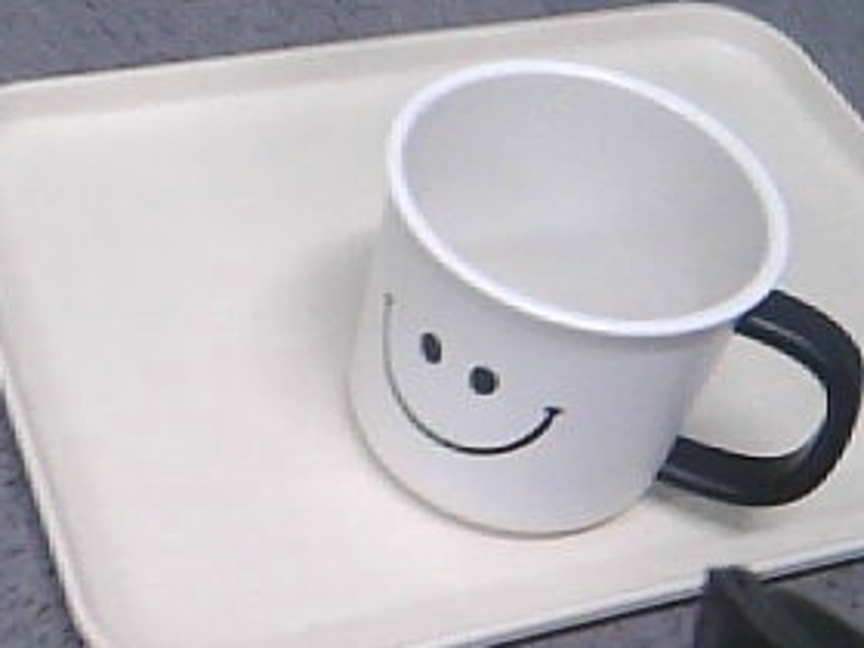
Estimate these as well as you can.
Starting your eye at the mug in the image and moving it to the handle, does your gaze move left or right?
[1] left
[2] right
2

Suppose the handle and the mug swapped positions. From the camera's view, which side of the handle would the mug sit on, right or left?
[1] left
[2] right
2

